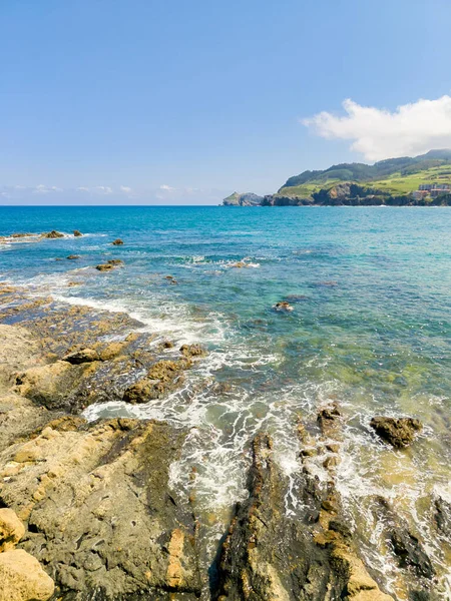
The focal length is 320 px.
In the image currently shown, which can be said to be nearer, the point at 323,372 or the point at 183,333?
the point at 323,372

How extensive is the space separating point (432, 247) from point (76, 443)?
72.5 meters

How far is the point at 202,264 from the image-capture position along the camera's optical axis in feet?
175

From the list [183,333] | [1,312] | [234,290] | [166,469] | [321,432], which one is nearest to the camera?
[166,469]

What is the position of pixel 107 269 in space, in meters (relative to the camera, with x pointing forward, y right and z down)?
(49.78, -18.18, -4.72)

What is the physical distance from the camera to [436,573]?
898 cm

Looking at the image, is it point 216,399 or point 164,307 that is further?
point 164,307

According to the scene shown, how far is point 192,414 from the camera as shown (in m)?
16.1

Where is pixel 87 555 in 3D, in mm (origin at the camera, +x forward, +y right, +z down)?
(8742, -3736, 6915)

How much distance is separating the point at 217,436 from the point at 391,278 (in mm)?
34956

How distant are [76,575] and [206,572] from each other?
3415mm

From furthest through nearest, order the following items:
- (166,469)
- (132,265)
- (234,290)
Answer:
1. (132,265)
2. (234,290)
3. (166,469)

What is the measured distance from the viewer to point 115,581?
325 inches

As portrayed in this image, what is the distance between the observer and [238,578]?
829cm

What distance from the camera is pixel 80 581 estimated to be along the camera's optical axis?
27.0ft

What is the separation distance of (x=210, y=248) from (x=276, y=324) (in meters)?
46.3

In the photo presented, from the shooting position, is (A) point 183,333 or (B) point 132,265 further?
(B) point 132,265

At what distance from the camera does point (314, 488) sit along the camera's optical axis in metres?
11.6

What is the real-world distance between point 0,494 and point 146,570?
5.14 metres

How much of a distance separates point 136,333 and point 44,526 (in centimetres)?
1689

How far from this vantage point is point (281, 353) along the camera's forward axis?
22.4 metres

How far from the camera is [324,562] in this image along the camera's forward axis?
28.5 ft

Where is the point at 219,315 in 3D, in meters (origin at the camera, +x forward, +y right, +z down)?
(29.98, -0.51, 1.35)
